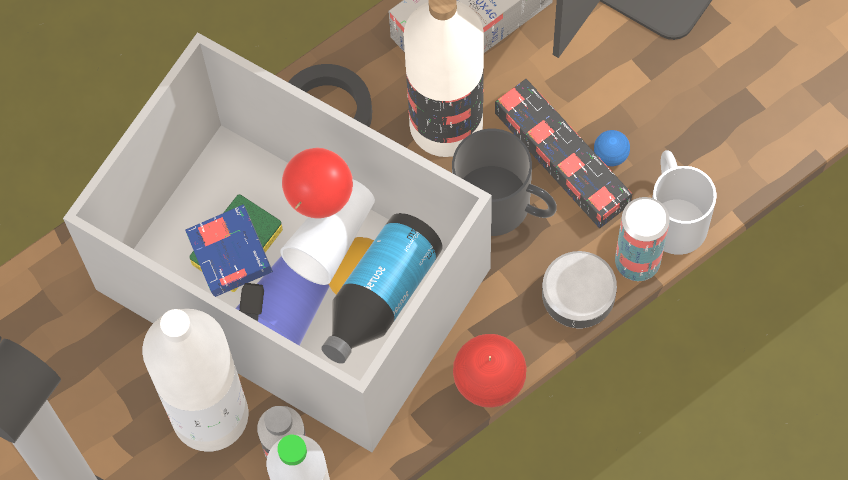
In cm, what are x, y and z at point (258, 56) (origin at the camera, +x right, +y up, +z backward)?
(-25.3, 28.1, -334.5)

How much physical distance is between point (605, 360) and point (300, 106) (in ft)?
2.96

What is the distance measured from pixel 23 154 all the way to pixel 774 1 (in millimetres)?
1218

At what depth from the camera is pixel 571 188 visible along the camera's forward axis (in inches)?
100.49

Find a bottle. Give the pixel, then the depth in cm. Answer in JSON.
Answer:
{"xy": [196, 379], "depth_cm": 225.0}

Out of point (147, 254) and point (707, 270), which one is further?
point (707, 270)

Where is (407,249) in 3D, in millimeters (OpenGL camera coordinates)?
(-18, -10, -2375)

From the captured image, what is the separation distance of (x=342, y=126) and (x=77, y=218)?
0.996 ft

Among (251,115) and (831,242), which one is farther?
(831,242)

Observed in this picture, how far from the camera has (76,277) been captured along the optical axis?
100.52 inches

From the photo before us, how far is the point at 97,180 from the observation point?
235.8cm

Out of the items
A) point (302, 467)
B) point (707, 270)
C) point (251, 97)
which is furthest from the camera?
point (707, 270)

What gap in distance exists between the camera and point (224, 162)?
2.60 meters

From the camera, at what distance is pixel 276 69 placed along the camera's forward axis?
131.33 inches

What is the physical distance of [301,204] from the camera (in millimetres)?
2366

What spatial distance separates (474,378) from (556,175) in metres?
0.29

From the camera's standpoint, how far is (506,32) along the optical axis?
264.6cm

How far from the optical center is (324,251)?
2386 mm

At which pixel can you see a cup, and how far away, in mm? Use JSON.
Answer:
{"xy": [327, 238], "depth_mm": 2393}
